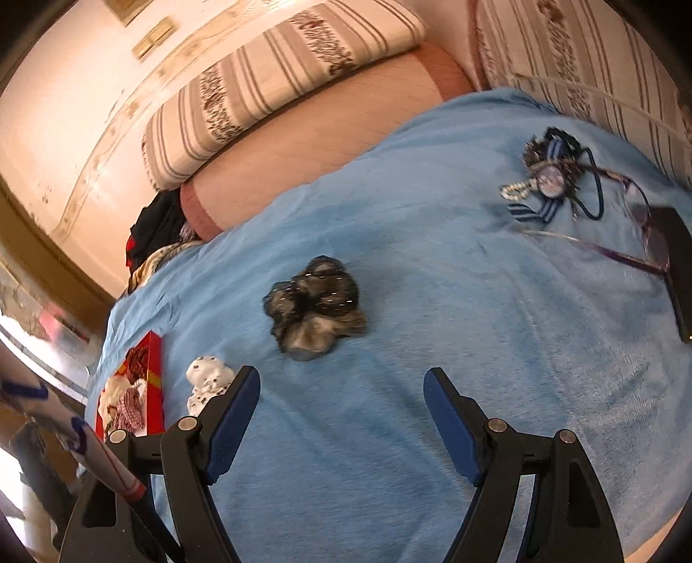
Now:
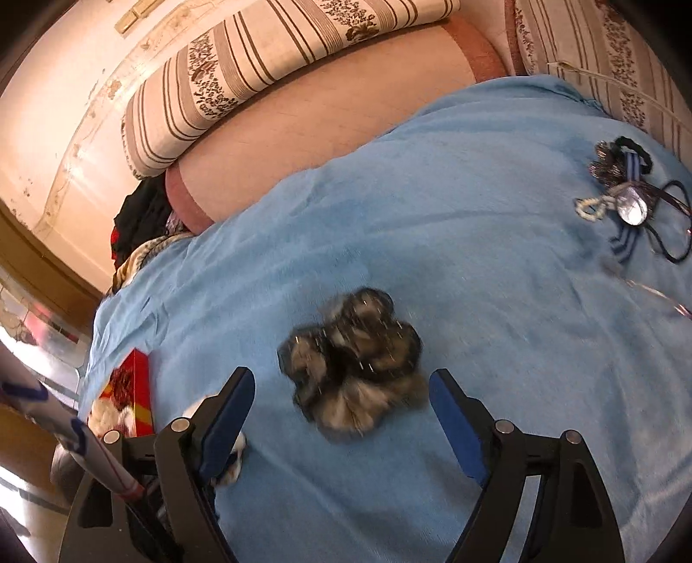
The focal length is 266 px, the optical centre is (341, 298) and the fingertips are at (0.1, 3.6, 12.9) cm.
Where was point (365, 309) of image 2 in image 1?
[320, 266]
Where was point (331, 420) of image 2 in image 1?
[294, 342]
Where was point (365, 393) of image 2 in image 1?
[318, 322]
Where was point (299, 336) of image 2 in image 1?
[277, 289]
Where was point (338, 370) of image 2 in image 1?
[302, 309]
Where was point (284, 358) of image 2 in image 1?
[267, 304]
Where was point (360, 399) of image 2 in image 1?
[314, 327]
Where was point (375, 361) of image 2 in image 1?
[324, 299]
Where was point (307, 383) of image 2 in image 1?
[281, 319]
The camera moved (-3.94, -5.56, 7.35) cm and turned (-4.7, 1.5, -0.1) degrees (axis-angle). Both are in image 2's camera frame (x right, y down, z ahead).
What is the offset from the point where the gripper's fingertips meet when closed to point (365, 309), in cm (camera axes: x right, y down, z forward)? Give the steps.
Same point in image 1: (320, 266)
Lens distortion: small
Without the rotation = (320, 266) rotated by (4.7, -1.5, 0.1) degrees = (313, 243)
Shift in y = 243 - 309 = -66 px
Pixels from centre = 243 - 298 = -55 px
Depth = (focal length * move down - pixels from centre * move ahead) / shift = (266 * (-5.56) - (-55) * 7.35) / (-66) = (-1478.96 - (-404.25)) / (-66) = -1074.71 / (-66) = 16.3 cm
Right of the camera = (x - centre x) * depth / focal length = (365 - 341) * 16.3 / 266 = 1.5 cm
Down from the camera = (y - centre y) * depth / focal length = (309 - 298) * 16.3 / 266 = 0.7 cm
Offset = (right, down, depth) - fingertips = (1.5, 0.7, 16.3) - (0.1, 3.6, 12.9) = (1.4, -2.9, 3.4) cm
Is that point where the fingertips would close? no
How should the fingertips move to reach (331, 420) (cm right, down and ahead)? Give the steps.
Same point in image 1: (294, 342)
Lens distortion: too large to triangulate
Estimated depth: about 15.6 cm
Right of the camera: about -0.7 cm
Down from the camera: about 7.7 cm
Offset = (right, down, depth) - fingertips = (-0.7, 7.7, 15.6) - (0.1, 3.6, 12.9) = (-0.8, 4.1, 2.7) cm
Is that point where the fingertips would close? no
